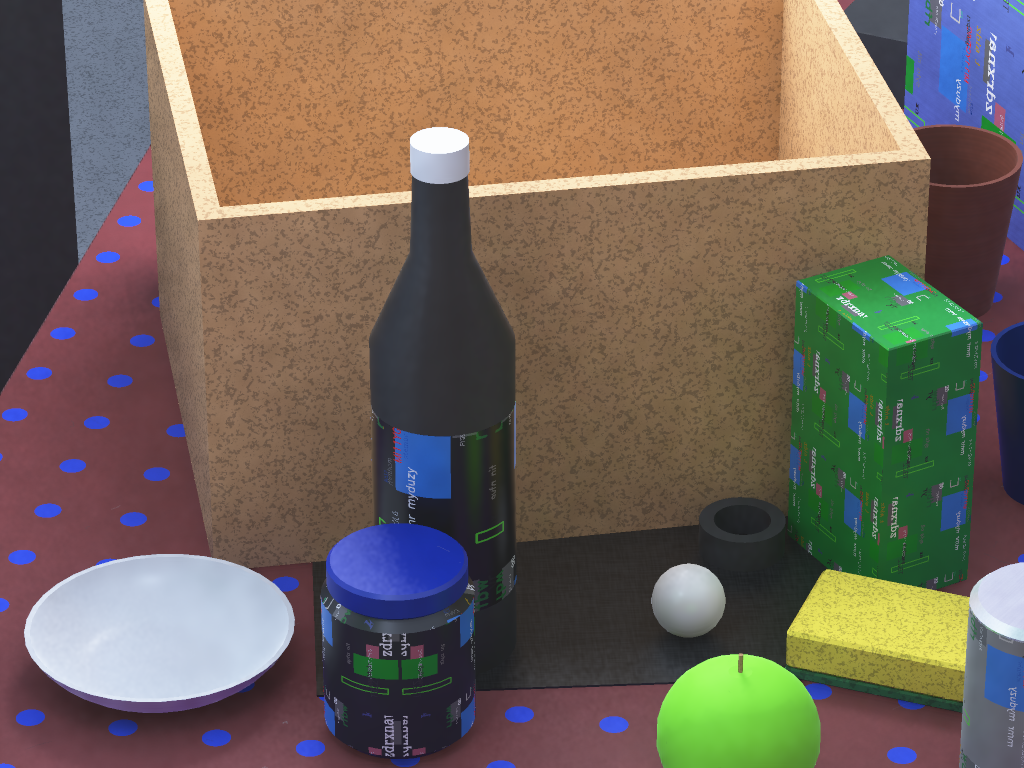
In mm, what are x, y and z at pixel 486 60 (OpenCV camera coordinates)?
(-15, -195, 2472)

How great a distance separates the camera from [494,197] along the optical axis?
219.3cm

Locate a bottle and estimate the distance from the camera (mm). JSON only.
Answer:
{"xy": [448, 393], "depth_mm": 2097}

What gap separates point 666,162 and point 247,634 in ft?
1.583

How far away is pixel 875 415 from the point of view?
7.181 ft

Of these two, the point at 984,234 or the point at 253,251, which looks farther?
the point at 984,234

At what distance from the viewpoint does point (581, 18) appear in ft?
8.103

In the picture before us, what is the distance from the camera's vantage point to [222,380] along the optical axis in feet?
7.279

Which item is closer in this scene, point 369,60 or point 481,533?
point 481,533

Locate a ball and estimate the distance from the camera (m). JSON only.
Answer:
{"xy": [688, 600], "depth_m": 2.193}

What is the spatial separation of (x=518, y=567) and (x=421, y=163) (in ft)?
1.016

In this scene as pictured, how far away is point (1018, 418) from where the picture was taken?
2305 millimetres

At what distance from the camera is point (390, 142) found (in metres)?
2.488

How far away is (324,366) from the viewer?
222.5 cm

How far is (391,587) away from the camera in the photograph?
6.808 feet

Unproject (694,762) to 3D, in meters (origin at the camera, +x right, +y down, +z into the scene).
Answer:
(0.091, 0.189, 2.041)

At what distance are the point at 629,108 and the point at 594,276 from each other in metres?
0.300

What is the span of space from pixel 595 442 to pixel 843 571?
0.508 feet

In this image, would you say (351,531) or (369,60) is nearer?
(351,531)
